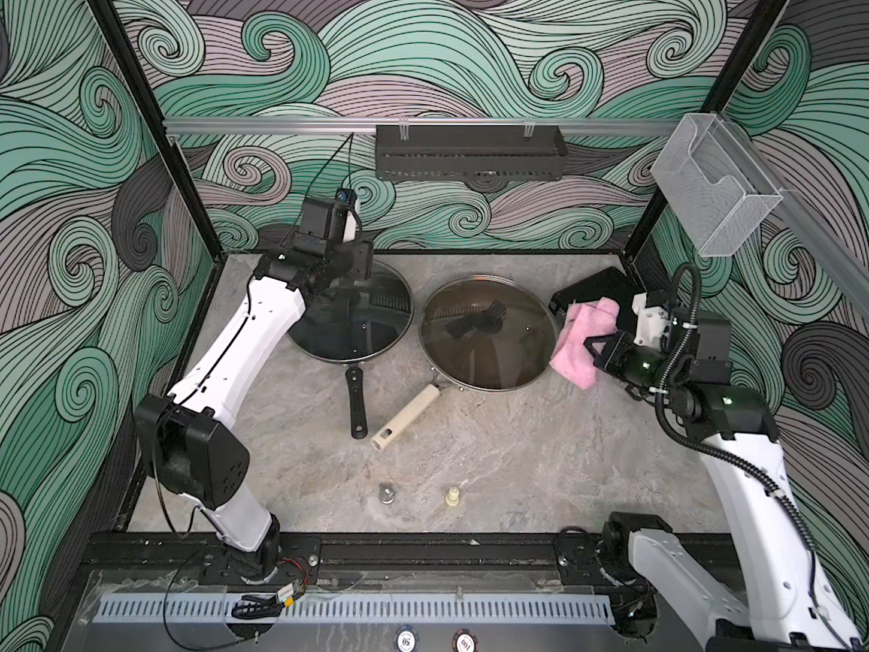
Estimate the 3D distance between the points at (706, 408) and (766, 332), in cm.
48.8
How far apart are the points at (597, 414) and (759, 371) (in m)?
0.306
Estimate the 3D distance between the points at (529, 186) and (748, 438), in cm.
78.7
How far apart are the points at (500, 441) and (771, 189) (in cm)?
67.5
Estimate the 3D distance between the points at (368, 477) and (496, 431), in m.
0.277
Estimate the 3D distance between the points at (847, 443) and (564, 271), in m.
0.647
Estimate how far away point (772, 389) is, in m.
0.809
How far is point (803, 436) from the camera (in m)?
0.747
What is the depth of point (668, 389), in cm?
53.5
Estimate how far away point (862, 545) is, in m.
0.649
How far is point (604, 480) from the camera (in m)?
0.840
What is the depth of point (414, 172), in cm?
105.9
